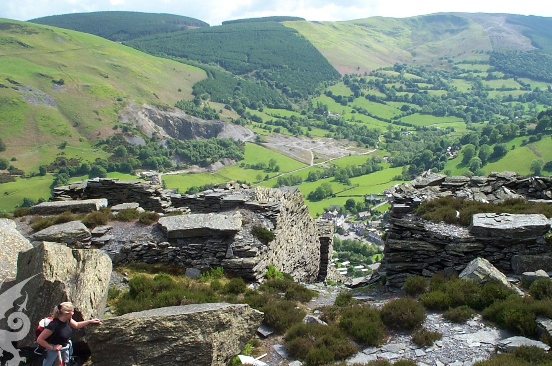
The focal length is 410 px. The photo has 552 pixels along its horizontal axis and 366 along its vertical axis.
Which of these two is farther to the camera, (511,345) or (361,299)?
(361,299)

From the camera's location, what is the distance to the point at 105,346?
8209 mm

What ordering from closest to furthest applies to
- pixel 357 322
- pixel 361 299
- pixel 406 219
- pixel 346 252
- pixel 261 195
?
pixel 357 322, pixel 361 299, pixel 406 219, pixel 261 195, pixel 346 252

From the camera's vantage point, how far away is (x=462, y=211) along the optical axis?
46.1ft

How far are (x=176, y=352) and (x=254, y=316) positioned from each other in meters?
2.36

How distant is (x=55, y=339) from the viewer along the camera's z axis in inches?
312

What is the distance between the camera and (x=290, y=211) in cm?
2001

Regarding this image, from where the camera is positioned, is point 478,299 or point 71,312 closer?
point 71,312

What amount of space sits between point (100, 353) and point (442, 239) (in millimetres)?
10248

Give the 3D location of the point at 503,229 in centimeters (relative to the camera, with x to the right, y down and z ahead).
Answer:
(685, 142, 1247)

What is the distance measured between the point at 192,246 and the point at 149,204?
24.2ft

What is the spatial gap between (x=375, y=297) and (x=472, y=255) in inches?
128

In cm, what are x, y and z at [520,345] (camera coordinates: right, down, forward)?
(484, 322, 819)

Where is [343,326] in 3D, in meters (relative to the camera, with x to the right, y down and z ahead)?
(1.64, 3.52, 10.03)

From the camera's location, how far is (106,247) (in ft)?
49.0

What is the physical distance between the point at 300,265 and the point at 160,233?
25.7ft

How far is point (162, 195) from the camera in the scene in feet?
72.1

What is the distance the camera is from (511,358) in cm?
767

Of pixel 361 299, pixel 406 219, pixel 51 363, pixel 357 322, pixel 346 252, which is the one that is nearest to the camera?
pixel 51 363

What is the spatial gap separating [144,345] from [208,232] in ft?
23.6

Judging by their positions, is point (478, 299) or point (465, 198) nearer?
point (478, 299)

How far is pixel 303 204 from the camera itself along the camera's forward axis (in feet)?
74.3

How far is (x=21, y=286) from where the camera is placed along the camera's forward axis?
930cm
